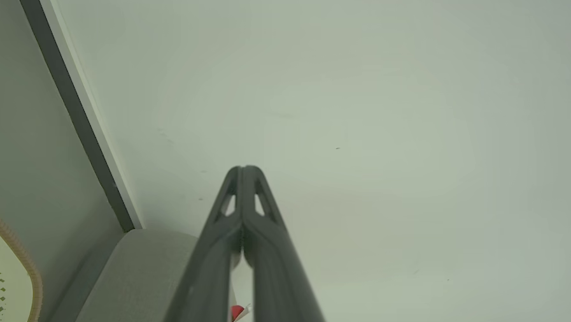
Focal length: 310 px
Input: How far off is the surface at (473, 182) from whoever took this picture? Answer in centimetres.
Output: 67.0 cm
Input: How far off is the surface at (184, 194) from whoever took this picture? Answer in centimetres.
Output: 73.4 cm
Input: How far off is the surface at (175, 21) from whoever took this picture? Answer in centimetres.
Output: 53.1 cm
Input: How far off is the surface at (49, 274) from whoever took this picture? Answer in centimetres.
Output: 56.2 cm
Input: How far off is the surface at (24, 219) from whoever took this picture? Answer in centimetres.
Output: 51.5 cm
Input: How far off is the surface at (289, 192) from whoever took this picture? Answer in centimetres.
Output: 74.9 cm
